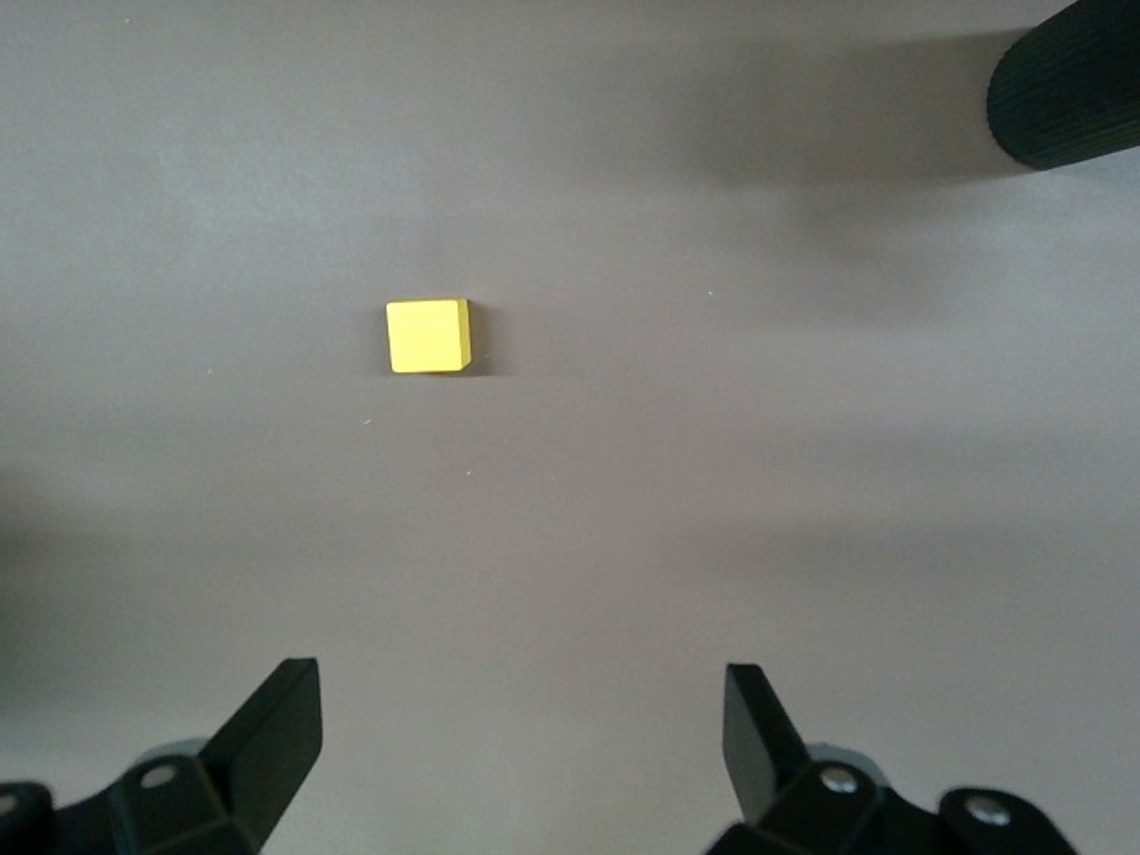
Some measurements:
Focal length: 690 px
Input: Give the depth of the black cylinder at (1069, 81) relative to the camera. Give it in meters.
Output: 0.38 m.
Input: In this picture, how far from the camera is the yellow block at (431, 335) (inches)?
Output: 19 in.
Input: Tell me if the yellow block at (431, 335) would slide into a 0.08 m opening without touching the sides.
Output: Yes.
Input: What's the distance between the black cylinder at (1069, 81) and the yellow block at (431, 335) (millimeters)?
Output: 407 mm.
